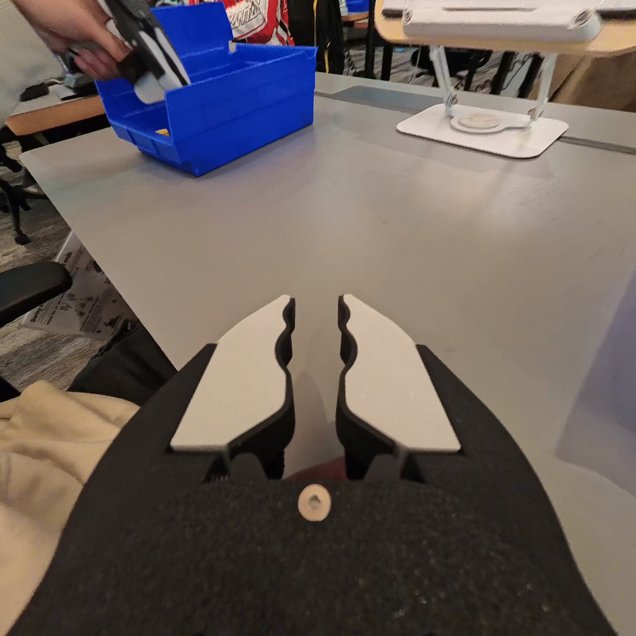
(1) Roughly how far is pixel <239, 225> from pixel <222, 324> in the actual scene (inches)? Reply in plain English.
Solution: The distance from pixel <239, 225> to pixel <222, 324> is 5.7 inches.
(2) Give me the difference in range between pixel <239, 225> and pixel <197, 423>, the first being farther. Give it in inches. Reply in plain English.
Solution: In this image, pixel <239, 225> is behind pixel <197, 423> by roughly 9.7 inches.
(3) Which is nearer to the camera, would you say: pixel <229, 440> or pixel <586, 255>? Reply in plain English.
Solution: In this photo, of pixel <229, 440> and pixel <586, 255>, the one closer to the camera is pixel <229, 440>.
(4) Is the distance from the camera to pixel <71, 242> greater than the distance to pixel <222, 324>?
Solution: yes
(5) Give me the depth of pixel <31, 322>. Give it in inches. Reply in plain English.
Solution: The picture puts pixel <31, 322> at a depth of 21.6 inches.
